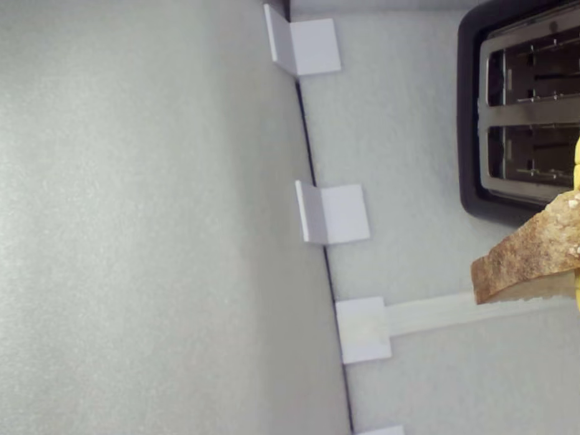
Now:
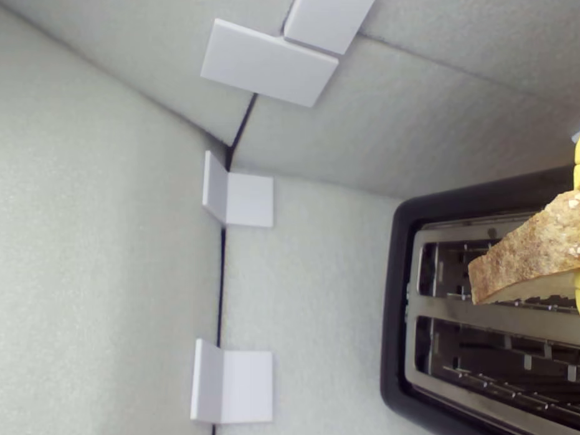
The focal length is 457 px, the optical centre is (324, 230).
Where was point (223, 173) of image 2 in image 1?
[285, 24]
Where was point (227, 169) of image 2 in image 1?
[288, 20]
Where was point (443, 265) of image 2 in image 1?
[512, 73]
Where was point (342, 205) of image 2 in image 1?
[407, 32]
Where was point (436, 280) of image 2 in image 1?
[505, 89]
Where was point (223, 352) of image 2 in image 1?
[320, 190]
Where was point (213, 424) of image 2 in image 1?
[323, 245]
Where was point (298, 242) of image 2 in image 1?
[368, 80]
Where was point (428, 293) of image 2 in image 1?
[498, 103]
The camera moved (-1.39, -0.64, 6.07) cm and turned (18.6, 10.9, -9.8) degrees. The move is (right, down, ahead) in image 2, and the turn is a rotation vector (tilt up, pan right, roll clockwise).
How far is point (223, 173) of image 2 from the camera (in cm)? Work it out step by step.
In image 1: (285, 24)
Lens distortion: small
Corrected for the turn = (285, 24) rotated by (-18.6, -10.9, 9.8) degrees = (224, 171)
Disparity in y = 171 - 173 = -2 px, too small to triangulate
Estimated depth ≈ 58.6 cm
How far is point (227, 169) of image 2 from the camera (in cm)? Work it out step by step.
In image 1: (288, 20)
Lens distortion: small
Corrected for the turn = (288, 20) rotated by (-18.6, -10.9, 9.8) degrees = (227, 168)
Disparity in y = 168 - 169 = -1 px, too small to triangulate
Estimated depth ≈ 61.0 cm
